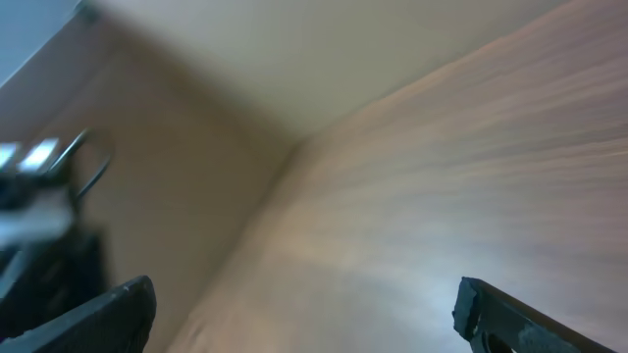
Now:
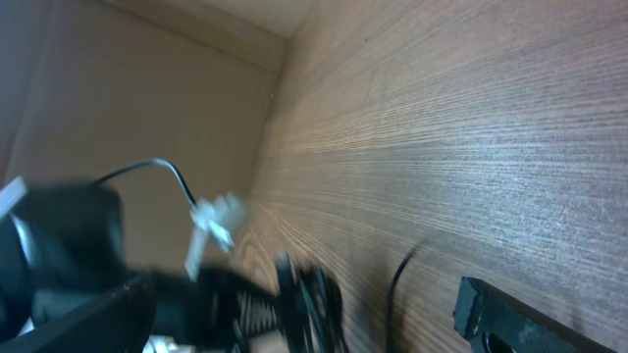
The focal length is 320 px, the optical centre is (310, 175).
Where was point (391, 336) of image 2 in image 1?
out of view
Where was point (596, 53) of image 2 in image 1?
[520, 264]
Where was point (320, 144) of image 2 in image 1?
[306, 251]
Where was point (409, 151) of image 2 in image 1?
[384, 287]
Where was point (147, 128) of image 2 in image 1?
[146, 184]
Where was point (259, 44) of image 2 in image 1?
[271, 140]
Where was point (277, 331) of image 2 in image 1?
out of view
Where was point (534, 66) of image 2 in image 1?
[483, 256]
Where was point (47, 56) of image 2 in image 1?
[84, 99]
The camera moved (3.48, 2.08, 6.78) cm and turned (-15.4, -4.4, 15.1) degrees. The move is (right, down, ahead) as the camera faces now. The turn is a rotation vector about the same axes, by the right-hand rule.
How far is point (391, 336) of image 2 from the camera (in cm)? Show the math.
In image 1: out of view, so can't triangulate
Depth by eye ≈ 23.9 cm
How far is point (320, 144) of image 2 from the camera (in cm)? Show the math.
In image 1: (306, 251)
Lens distortion: small
With the camera's turn undone = (306, 251) rotated by (15.4, 4.4, -15.1) degrees = (339, 160)
Disparity in x = 339 − 320 = 19 px
Pixels from centre = 339 − 310 = 29 px
Depth = (focal length × move right − pixels from centre × move ahead) ÷ disparity = (320 × 3.48 − 29 × 6.78) ÷ 19 = (1113.6 − 196.62) ÷ 19 = 916.98 ÷ 19 = 48.3 cm
